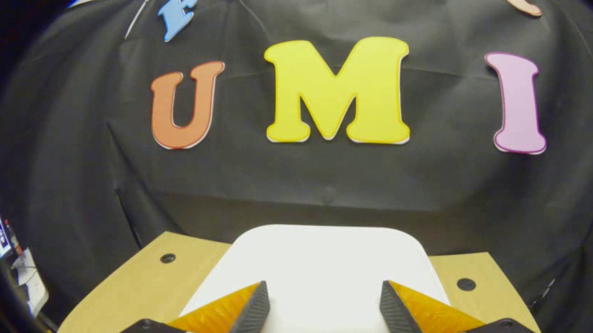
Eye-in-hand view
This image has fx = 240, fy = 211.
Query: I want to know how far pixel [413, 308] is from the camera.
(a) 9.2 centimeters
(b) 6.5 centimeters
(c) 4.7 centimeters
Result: a
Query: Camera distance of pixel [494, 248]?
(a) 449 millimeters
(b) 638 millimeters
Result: a
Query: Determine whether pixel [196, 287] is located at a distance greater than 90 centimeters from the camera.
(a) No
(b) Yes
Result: a
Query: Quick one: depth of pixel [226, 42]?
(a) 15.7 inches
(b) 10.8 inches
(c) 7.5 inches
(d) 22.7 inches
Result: d
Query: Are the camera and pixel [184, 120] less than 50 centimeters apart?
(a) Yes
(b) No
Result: b
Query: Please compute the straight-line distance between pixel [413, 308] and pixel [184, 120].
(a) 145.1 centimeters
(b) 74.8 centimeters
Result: b
